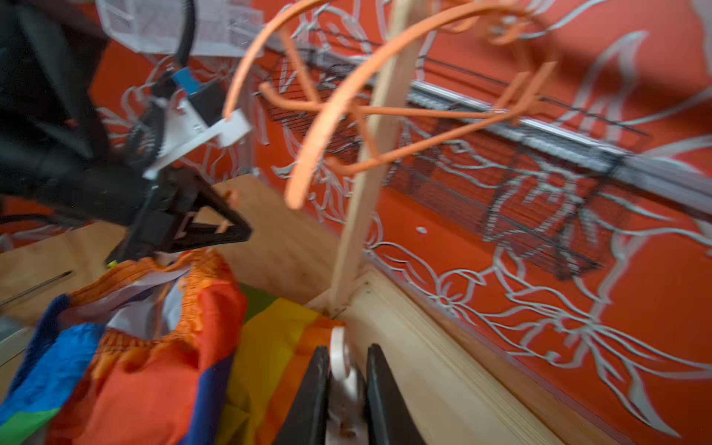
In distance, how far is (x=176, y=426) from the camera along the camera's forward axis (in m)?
0.170

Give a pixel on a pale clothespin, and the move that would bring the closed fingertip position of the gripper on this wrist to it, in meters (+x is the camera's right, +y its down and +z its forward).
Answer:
(341, 369), offset (-0.003, -0.007, -0.019)

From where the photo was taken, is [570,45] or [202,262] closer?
[202,262]

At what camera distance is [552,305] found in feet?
1.533

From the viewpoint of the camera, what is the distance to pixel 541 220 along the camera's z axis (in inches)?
16.81

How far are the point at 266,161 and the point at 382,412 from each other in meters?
0.873

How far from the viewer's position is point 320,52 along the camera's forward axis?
1.820 feet

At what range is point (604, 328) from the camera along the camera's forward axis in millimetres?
430

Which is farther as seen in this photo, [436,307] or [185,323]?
[436,307]

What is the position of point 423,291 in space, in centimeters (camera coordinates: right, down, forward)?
(19.4, 17.9, 64.1)

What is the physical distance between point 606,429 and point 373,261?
530 mm

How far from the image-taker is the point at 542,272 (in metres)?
0.459

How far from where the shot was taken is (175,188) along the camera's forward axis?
192 mm

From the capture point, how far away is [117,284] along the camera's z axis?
0.961ft

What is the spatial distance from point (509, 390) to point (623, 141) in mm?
433

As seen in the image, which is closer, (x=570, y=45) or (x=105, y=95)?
(x=570, y=45)

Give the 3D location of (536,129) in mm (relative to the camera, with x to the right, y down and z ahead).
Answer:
(281, -122, 372)

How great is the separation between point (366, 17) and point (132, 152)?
18.71 inches
